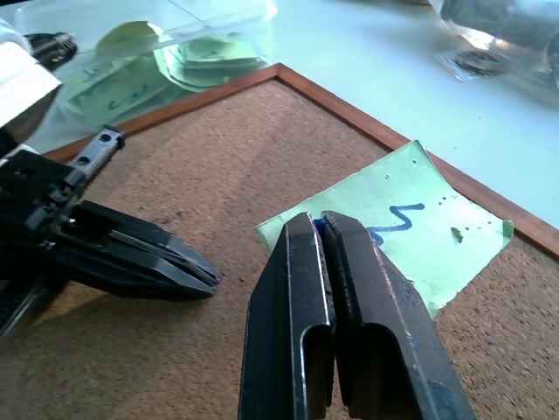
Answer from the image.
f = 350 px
pixel (448, 62) or the small pale green paper note located at (411, 224) farther away - Pixel (448, 62)
pixel (227, 80) or pixel (79, 193) farther away - Pixel (227, 80)
pixel (37, 245) or pixel (187, 250) farther away - Pixel (187, 250)
pixel (316, 227) or pixel (424, 250) farther away - Pixel (424, 250)
estimated 3D distance, pixel (448, 62) to pixel (79, 193) - 34.1 centimetres
spatial distance pixel (316, 227) to the small pale green paper note located at (411, 224) - 10.4 centimetres
